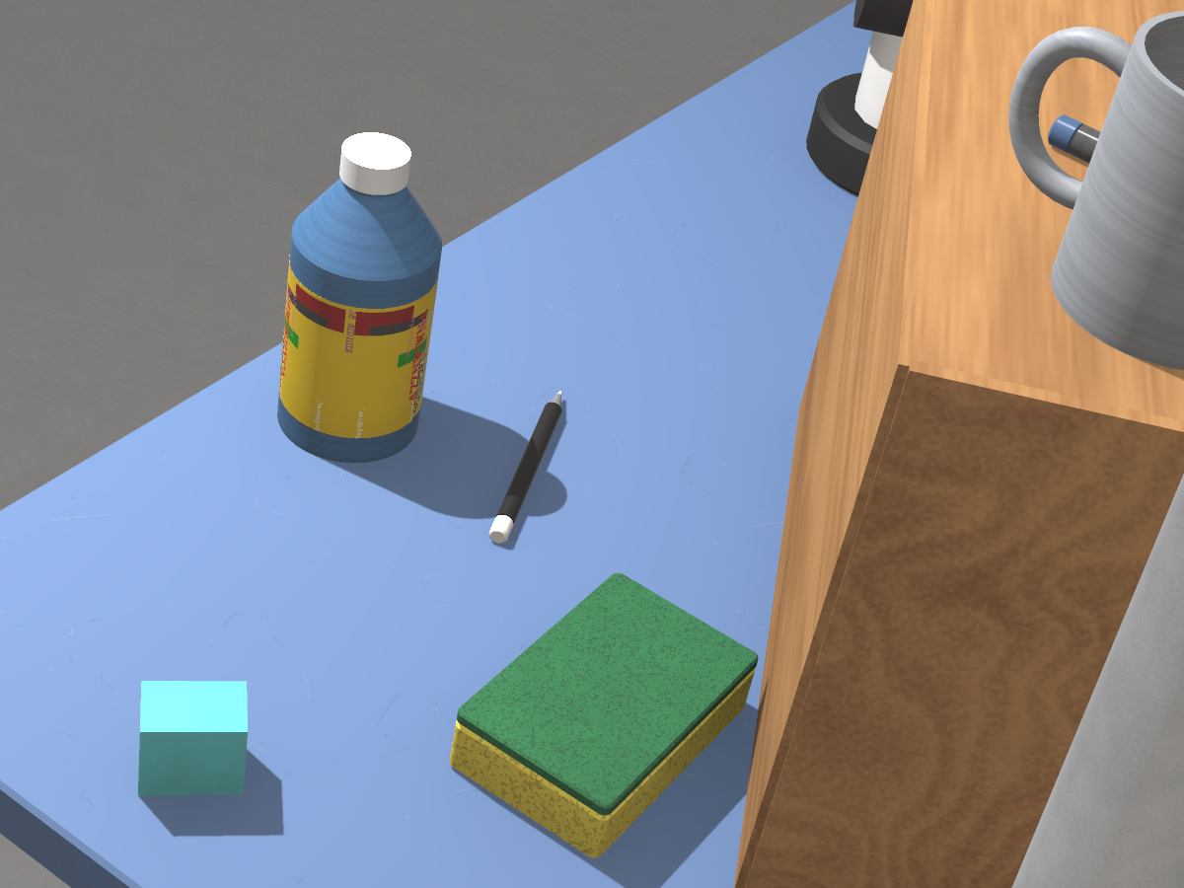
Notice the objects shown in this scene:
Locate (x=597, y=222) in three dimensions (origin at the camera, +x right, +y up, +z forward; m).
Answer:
(0.003, 0.124, 1.156)

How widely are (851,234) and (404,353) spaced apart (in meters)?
0.22

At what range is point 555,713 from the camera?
32.06 inches

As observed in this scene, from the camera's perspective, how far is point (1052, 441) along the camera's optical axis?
64.5 cm

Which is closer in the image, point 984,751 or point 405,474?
point 984,751

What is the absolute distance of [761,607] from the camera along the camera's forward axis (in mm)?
930

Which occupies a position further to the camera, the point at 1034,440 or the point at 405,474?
the point at 405,474

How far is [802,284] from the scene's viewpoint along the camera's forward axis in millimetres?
1139

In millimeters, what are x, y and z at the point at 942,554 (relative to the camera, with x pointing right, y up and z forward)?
(115, -36, 679)

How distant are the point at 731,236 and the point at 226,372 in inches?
51.10

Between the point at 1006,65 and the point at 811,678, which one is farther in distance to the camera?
the point at 1006,65

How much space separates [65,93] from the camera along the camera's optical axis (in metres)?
2.77

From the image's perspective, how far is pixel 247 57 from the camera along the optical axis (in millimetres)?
2923

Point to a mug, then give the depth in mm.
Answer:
[1120, 189], 645 mm

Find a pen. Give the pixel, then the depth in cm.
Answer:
[526, 471], 96.4 cm

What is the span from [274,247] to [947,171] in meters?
1.91

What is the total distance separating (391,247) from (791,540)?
0.709 ft

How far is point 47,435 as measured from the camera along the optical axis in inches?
87.90

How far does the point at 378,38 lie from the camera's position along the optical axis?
3025 millimetres
